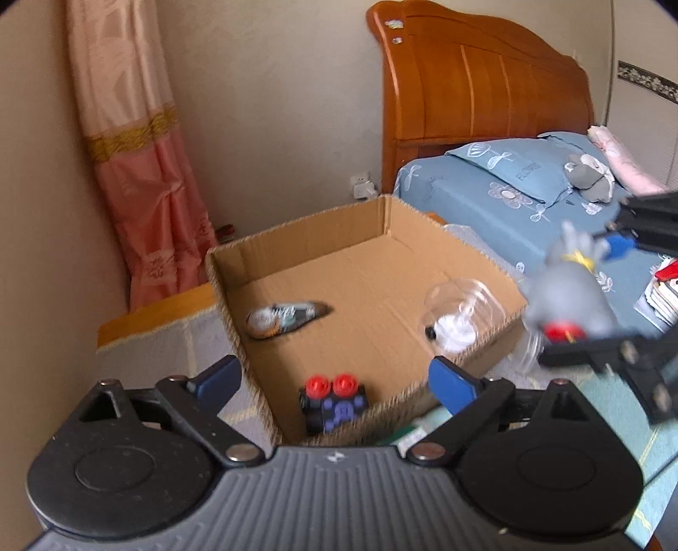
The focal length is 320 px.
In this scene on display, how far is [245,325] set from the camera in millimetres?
310

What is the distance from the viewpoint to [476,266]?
309 millimetres

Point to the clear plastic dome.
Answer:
(460, 312)

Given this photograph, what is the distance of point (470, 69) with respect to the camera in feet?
3.071

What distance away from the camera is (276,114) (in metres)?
0.926

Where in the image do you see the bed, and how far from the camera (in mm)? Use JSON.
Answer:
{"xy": [487, 204], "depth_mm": 788}

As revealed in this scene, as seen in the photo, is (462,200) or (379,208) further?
(462,200)

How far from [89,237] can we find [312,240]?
1.582 feet

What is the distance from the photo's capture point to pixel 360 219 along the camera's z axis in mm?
413

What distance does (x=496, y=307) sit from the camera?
0.914ft

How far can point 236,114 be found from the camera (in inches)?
34.19

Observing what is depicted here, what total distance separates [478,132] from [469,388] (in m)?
1.283

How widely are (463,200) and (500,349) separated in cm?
65.7

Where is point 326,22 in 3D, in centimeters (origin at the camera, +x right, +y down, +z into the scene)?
(-3.2, -87.5, 78.1)

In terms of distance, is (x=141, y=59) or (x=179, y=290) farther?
(x=179, y=290)

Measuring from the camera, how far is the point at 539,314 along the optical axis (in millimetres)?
121

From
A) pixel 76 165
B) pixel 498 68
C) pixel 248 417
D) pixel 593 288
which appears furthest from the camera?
pixel 498 68

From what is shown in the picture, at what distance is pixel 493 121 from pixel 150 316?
1366 mm

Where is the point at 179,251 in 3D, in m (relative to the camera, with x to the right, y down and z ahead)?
(-0.383, -0.082, 0.710)
